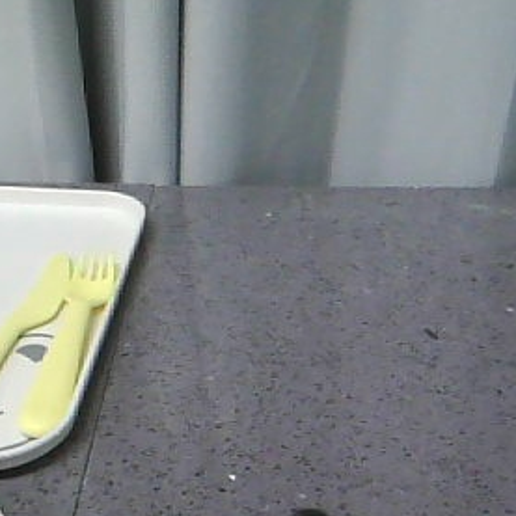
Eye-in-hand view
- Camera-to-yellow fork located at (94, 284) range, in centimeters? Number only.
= 51.0
